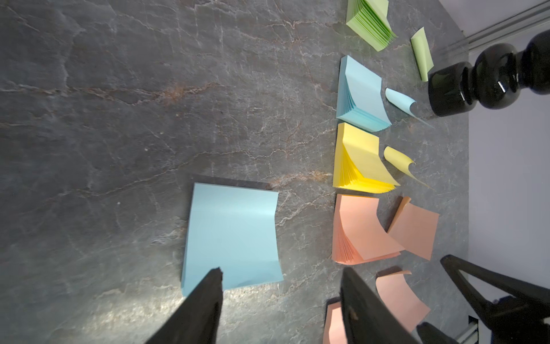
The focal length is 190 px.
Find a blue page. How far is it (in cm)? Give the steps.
Location: (232, 240)
Edges: (187, 239), (275, 234)
Span in the image = sqrt((275 - 187)**2 + (239 - 234)**2) = 88 px
Actual span ~ 7.7 cm
Distance from the camera = focal length * actual span / span in the image = 190 * 7.7 / 88 = 16.6 cm
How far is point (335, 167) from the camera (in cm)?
24.2
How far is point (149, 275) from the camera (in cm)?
14.3
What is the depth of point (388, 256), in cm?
22.7
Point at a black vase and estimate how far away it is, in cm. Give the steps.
Location: (505, 70)
Edges: (485, 49), (501, 108)
Span in the image = sqrt((501 - 485)**2 + (108 - 49)**2) = 61 px
Actual span ~ 9.8 cm
Distance from the camera = focal length * actual span / span in the image = 190 * 9.8 / 61 = 30.5 cm
